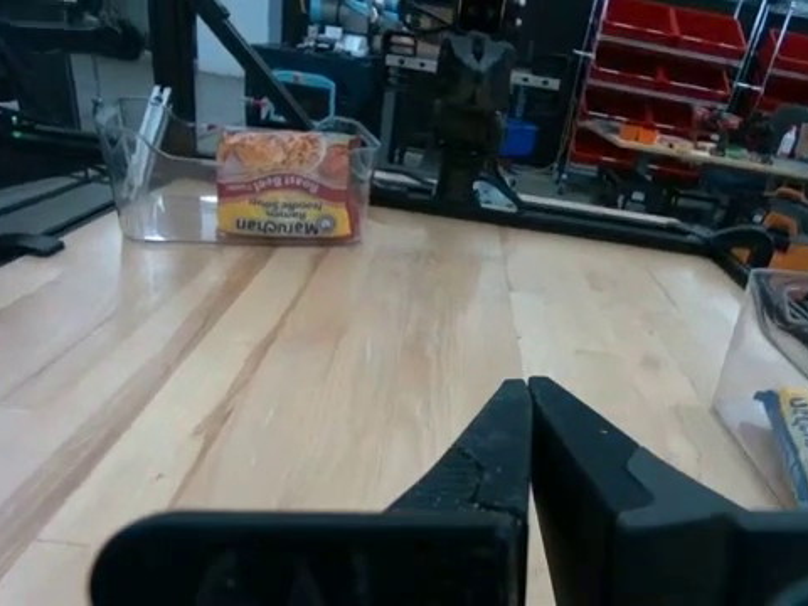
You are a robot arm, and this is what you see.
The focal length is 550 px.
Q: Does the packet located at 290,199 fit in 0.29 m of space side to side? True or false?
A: True
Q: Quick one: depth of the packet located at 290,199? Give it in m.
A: Approximately 0.521 m
